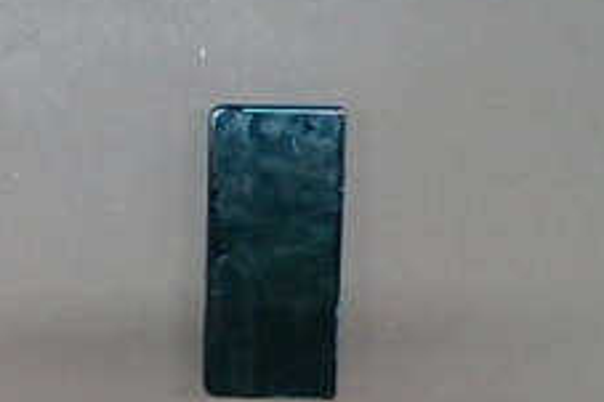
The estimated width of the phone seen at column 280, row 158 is 0.07 m.
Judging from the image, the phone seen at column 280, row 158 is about 0.15 m long.
